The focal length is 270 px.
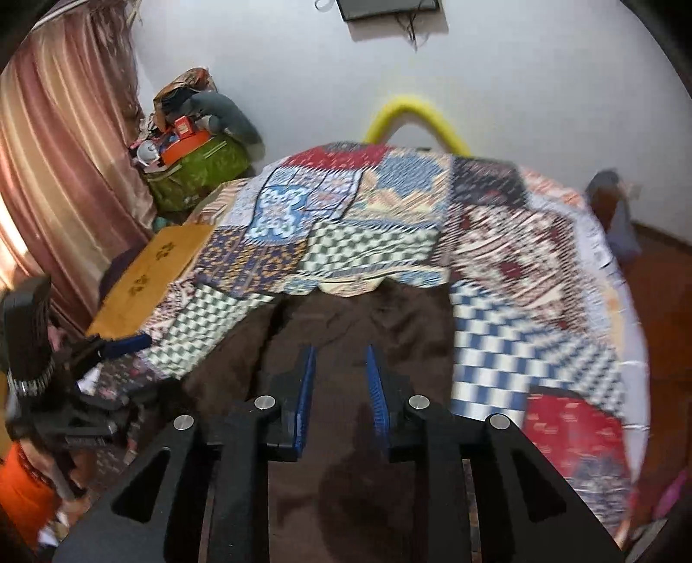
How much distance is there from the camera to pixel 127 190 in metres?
1.25

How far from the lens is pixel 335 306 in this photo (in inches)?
11.79

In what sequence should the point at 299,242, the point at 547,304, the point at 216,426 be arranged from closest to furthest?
the point at 216,426, the point at 547,304, the point at 299,242

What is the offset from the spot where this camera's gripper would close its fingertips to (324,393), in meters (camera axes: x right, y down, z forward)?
(-0.013, 0.053, 0.084)

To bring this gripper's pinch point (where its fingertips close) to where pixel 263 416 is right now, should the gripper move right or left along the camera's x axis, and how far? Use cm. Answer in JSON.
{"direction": "left", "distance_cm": 2.4}

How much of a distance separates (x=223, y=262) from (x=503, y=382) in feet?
1.61

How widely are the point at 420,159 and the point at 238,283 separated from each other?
428 mm

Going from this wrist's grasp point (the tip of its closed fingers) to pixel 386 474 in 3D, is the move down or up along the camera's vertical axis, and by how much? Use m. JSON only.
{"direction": "down", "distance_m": 0.094}

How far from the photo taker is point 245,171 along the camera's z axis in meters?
1.51

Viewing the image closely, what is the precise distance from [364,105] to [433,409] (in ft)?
4.33

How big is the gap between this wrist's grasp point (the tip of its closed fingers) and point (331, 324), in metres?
0.15

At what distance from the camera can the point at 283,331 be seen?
28.3cm

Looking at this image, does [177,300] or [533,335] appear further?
[177,300]

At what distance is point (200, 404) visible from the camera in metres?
0.23

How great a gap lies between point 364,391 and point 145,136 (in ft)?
6.51

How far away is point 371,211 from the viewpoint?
448mm

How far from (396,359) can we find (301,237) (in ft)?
0.98

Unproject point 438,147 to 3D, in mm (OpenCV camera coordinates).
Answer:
(475, -656, 1074)

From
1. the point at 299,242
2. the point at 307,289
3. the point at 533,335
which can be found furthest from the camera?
the point at 299,242

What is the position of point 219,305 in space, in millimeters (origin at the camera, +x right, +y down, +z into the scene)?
(-214, 33, 453)

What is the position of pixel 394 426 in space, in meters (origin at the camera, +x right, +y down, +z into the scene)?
(0.017, 0.043, 0.073)

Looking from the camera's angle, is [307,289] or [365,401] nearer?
[365,401]

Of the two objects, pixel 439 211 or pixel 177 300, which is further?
pixel 177 300

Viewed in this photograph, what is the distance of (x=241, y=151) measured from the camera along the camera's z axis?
4.619 ft

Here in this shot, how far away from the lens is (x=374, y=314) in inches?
10.30

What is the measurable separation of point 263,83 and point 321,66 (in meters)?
0.35

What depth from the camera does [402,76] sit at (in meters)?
0.87
